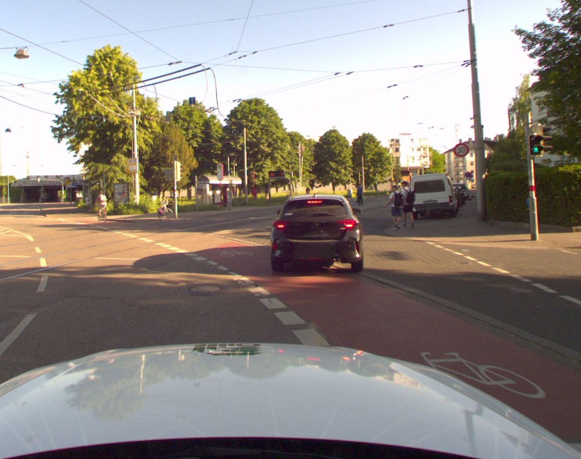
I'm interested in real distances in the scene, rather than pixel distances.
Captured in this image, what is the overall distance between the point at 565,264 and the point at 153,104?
3490cm

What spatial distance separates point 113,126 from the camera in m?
34.5

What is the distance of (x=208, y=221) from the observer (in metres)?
21.0

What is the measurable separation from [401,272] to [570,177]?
28.8ft

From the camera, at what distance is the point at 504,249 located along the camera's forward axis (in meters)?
11.4

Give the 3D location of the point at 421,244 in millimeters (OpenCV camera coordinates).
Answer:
(3393, 358, 12104)

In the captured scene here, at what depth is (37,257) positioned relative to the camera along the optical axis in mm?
9714

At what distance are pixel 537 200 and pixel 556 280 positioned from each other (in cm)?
603

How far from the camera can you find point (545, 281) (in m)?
7.42

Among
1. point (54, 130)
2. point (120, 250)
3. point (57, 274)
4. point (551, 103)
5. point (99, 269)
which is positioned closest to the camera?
point (57, 274)

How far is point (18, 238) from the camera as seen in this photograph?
14.1 metres

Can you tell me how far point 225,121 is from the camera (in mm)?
50747

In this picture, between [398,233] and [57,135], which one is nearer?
[398,233]

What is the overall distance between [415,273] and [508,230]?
825 centimetres

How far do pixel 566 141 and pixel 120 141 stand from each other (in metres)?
34.7

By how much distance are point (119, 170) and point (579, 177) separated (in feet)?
108

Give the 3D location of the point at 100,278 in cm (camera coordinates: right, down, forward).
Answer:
(-356, 91, 726)

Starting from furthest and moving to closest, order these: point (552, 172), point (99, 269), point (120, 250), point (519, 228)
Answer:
point (519, 228), point (552, 172), point (120, 250), point (99, 269)

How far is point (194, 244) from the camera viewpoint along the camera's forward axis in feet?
39.0

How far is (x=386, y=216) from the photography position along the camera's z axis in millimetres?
23860

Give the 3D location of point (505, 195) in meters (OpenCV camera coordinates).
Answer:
(7.25, -1.25, 15.83)

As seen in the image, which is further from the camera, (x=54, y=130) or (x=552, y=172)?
(x=54, y=130)

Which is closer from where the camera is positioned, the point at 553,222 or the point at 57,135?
the point at 553,222
